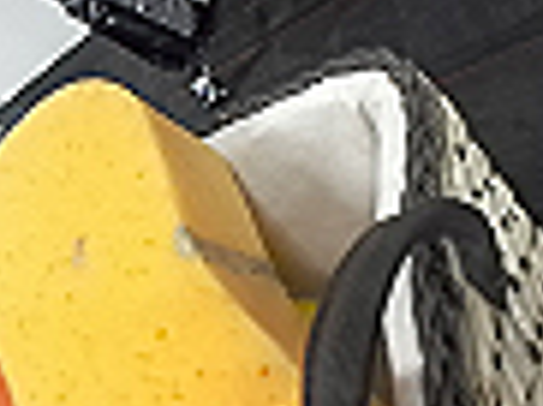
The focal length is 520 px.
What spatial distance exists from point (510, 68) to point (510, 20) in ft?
0.28

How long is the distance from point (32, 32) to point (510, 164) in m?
1.45

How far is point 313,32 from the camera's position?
3.823 ft

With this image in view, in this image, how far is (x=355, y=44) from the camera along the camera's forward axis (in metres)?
1.09

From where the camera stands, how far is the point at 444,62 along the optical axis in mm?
964

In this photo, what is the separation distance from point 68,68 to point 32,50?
132mm

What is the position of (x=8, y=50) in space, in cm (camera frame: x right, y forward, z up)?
(-87.9, 165.5, 51.1)

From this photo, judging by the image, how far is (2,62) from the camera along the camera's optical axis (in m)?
1.70

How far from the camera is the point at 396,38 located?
3.384ft

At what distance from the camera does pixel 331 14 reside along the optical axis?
1.14 m

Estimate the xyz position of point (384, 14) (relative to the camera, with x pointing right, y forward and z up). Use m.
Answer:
(0.225, 1.061, 0.377)

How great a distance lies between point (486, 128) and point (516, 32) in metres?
0.17

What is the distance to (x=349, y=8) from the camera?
1120 mm

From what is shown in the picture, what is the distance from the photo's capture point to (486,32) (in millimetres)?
929

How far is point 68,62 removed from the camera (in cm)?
176.7

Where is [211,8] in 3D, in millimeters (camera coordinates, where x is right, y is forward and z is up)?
(-122, 1041, 394)

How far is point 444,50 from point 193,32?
476 millimetres
